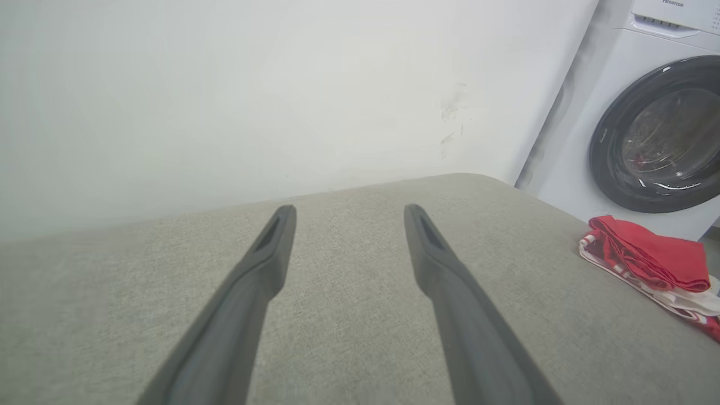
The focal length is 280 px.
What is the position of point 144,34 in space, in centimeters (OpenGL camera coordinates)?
(-28.7, 21.2, -35.9)

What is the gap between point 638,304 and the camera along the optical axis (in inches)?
12.07

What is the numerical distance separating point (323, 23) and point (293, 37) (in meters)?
0.060

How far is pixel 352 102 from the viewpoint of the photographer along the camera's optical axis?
573mm

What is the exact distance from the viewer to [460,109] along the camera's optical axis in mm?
746

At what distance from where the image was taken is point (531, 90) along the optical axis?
2.844ft

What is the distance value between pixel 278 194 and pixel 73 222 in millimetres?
322

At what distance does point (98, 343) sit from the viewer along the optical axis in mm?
183

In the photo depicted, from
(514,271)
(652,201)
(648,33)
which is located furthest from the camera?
(652,201)

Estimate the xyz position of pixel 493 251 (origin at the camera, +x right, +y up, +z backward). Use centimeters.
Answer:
(16.9, -7.5, -34.6)

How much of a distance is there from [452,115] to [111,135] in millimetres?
714

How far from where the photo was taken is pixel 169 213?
475mm

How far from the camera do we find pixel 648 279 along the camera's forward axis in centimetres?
31.6

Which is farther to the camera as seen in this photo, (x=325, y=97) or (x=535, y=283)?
(x=325, y=97)

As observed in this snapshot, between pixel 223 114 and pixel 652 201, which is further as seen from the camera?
pixel 652 201

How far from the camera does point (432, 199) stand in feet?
1.480

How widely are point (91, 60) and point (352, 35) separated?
15.51 inches

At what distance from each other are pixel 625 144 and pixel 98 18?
4.352 feet

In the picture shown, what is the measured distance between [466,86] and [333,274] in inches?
25.58

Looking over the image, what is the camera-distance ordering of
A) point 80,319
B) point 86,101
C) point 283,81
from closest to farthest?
point 80,319
point 86,101
point 283,81

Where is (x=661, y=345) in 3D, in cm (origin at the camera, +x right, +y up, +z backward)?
(31.1, -15.8, -26.1)

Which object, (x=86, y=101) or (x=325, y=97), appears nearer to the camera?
(x=86, y=101)

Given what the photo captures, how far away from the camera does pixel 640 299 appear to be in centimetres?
31.5
